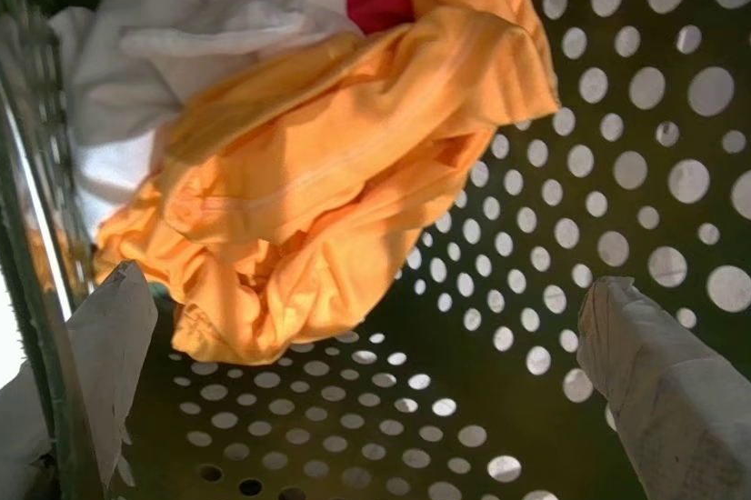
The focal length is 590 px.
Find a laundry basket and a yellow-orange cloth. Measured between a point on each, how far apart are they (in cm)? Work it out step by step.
Laundry basket: at (374, 488), depth ≈ 29.6 cm
Yellow-orange cloth: at (325, 147), depth ≈ 26.2 cm
Gap in the image plane ≈ 16.2 cm
Depth gap = 29.6 - 26.2 = 3.4 cm
Total distance = √(gap in the image plane² + depth gap²) = √(16.2² + 3.4²) = 16.6 cm
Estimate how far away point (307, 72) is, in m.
0.263
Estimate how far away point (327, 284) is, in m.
0.318
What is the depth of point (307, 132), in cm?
25.7
